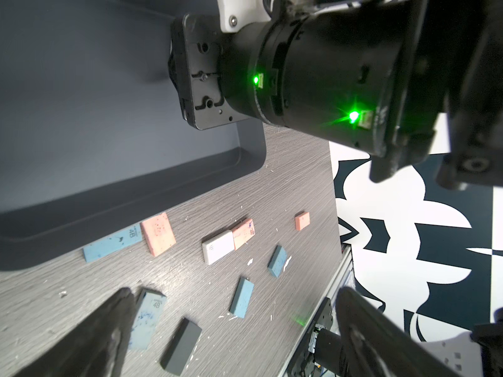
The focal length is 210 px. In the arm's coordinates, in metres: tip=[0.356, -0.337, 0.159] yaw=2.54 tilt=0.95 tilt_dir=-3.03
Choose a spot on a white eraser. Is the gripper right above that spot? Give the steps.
White eraser: at (218, 246)
Where the gripper would land: (119, 252)
Error right in the image ≈ 0.114 m
Error up in the image ≈ -0.011 m, ignoring height (the point only appears above the landing spot because of the viewpoint)
Image right, in the arm's axes = (cos(yaw), sin(yaw)) = (cos(2.54), sin(2.54)) = (-0.824, 0.566)
Image up, in the arm's axes = (-sin(yaw), cos(yaw)) = (-0.566, -0.824)
Move = error right × image right + error up × image up = 0.114 × (-0.824, 0.566) + (-0.011) × (-0.566, -0.824) = (-0.088, 0.074) m
Target = tip + move = (0.356, -0.337) + (-0.088, 0.074) = (0.268, -0.263) m
Distance to move = √((-0.088)² + 0.074²) = 0.115 m
Lined up (within 0.02 m)? 0.115 ≥ 0.02, so no
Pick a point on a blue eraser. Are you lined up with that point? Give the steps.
Blue eraser: at (239, 305)
Where the gripper would land: (119, 252)
Error right in the image ≈ 0.157 m
Error up in the image ≈ -0.092 m
Image right, in the arm's axes = (cos(yaw), sin(yaw)) = (cos(2.54), sin(2.54)) = (-0.824, 0.566)
Image up, in the arm's axes = (-sin(yaw), cos(yaw)) = (-0.566, -0.824)
Move = error right × image right + error up × image up = 0.157 × (-0.824, 0.566) + (-0.092) × (-0.566, -0.824) = (-0.077, 0.165) m
Target = tip + move = (0.356, -0.337) + (-0.077, 0.165) = (0.279, -0.172) m
Distance to move = √((-0.077)² + 0.165²) = 0.182 m
Lined up (within 0.02 m)? 0.182 ≥ 0.02, so no
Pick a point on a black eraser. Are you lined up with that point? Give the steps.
Black eraser: at (178, 352)
Where the gripper would land: (119, 252)
Error right in the image ≈ 0.061 m
Error up in the image ≈ -0.106 m
Image right, in the arm's axes = (cos(yaw), sin(yaw)) = (cos(2.54), sin(2.54)) = (-0.824, 0.566)
Image up, in the arm's axes = (-sin(yaw), cos(yaw)) = (-0.566, -0.824)
Move = error right × image right + error up × image up = 0.061 × (-0.824, 0.566) + (-0.106) × (-0.566, -0.824) = (0.010, 0.122) m
Target = tip + move = (0.356, -0.337) + (0.010, 0.122) = (0.366, -0.215) m
Distance to move = √(0.010² + 0.122²) = 0.122 m
Lined up (within 0.02 m)? 0.122 ≥ 0.02, so no
